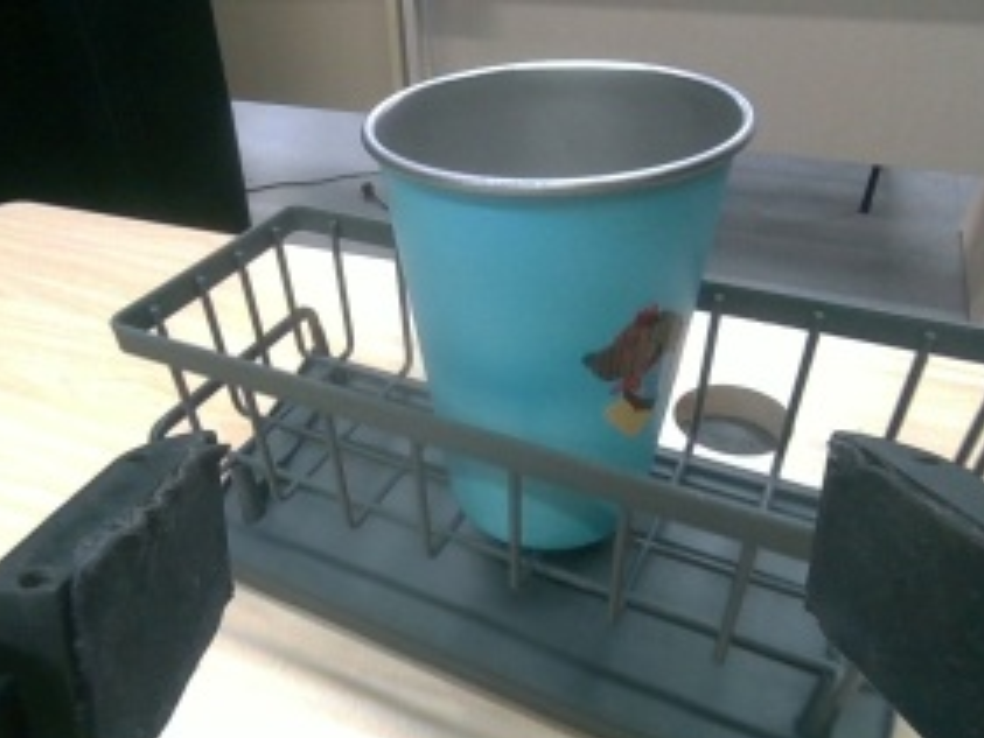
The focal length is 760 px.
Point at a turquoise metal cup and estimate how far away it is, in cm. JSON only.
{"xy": [555, 159], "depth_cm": 21.8}
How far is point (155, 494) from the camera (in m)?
0.079
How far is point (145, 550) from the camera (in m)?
0.076
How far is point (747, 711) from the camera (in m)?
0.205
